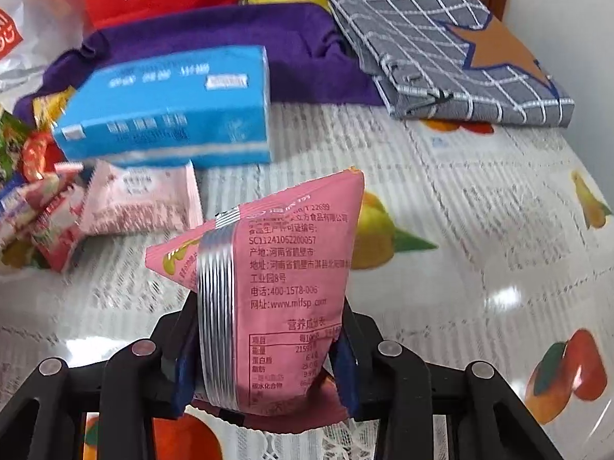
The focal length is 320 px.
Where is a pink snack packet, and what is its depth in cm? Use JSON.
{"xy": [287, 258], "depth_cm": 8.6}
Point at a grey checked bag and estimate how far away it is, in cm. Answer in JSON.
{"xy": [441, 45], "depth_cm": 30.6}
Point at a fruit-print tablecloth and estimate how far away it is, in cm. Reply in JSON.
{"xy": [468, 216], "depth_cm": 18.4}
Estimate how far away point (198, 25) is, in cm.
38.8
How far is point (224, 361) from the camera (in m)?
0.083
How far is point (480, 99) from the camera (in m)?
0.226
